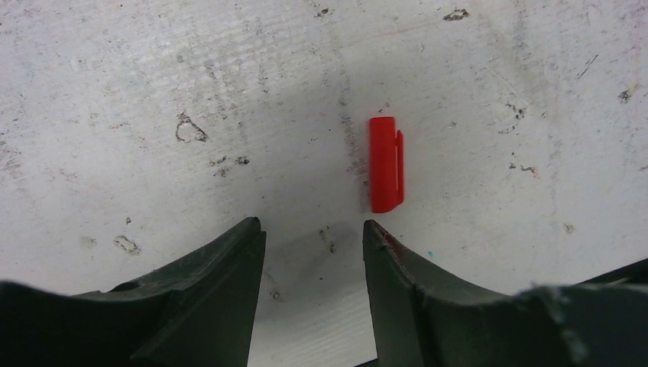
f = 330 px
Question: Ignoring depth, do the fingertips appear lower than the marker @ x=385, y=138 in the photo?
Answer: Yes.

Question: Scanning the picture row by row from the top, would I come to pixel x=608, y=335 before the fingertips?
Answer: No.

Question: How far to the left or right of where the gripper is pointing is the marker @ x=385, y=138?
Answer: 3.3 cm to the right.

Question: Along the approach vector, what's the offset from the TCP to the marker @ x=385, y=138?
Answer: Approx. 2.8 cm.

